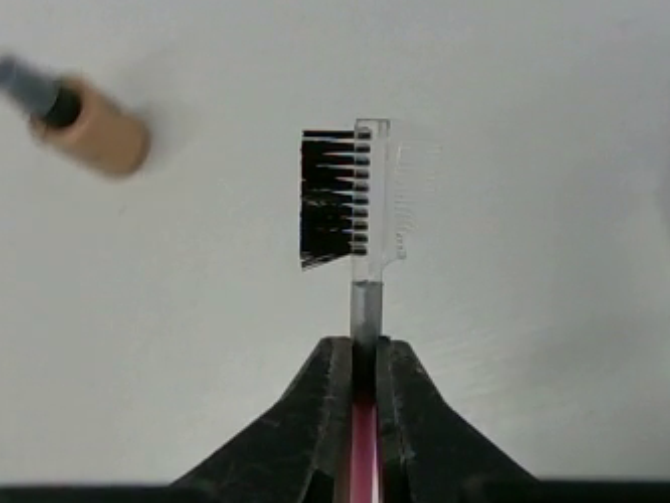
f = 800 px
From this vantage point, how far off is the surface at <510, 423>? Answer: 33.4 cm
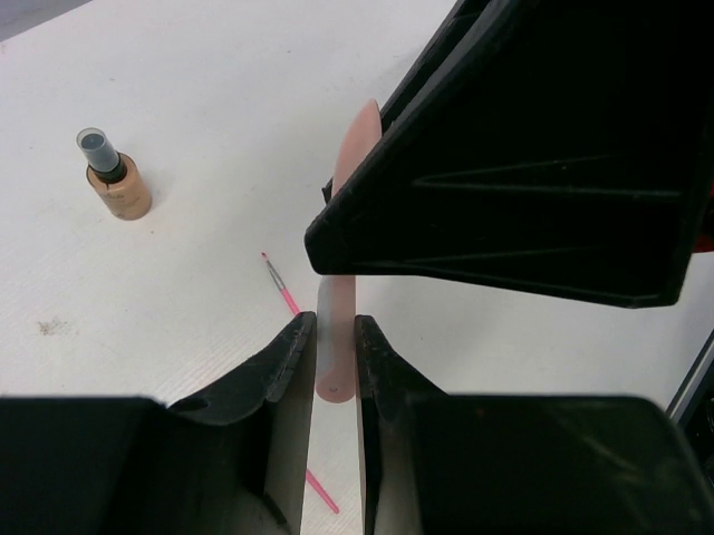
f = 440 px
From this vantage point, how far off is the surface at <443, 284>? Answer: 41.4 cm
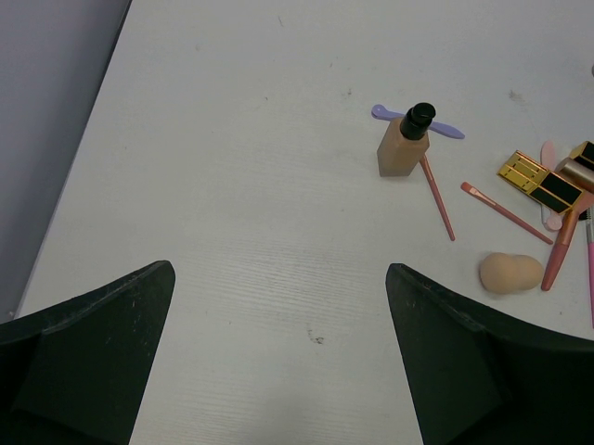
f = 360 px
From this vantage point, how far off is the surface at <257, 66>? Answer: 42.2 cm
